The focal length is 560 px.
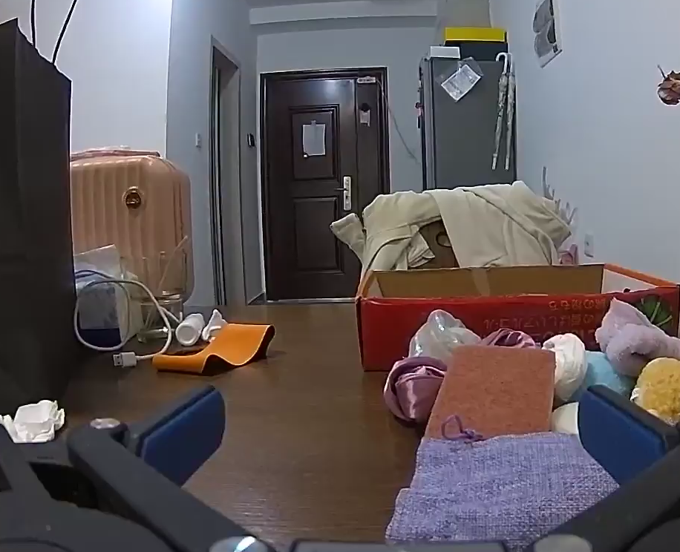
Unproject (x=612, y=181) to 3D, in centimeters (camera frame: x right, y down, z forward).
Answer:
(93.8, -32.6, 173.4)

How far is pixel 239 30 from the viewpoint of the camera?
4244mm

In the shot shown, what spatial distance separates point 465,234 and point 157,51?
88.56 inches

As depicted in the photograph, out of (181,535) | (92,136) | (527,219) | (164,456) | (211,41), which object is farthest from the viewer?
(211,41)

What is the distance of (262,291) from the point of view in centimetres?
505.2

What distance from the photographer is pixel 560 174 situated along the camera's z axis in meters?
2.326

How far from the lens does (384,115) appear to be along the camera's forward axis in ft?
15.906

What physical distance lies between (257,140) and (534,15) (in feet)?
9.717

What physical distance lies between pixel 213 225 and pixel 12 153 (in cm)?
354.8

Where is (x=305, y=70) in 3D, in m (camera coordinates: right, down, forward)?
(-0.344, -1.863, 4.826)

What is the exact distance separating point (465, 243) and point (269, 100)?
4001mm

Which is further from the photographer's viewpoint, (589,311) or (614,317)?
(589,311)

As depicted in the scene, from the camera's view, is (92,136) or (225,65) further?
(225,65)

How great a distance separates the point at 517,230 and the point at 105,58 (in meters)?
2.570

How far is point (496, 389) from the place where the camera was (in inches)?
12.68

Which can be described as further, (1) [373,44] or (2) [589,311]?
(1) [373,44]

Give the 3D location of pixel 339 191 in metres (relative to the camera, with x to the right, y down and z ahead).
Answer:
(-0.008, -0.764, 4.974)

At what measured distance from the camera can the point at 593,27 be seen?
1759 mm

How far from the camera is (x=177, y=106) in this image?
299.6 cm

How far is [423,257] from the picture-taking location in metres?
1.372

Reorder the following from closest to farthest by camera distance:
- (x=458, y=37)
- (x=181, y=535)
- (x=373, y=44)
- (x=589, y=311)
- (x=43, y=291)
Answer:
(x=181, y=535), (x=43, y=291), (x=589, y=311), (x=458, y=37), (x=373, y=44)

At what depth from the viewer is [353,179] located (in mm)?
4952

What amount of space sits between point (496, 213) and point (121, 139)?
2.274 m
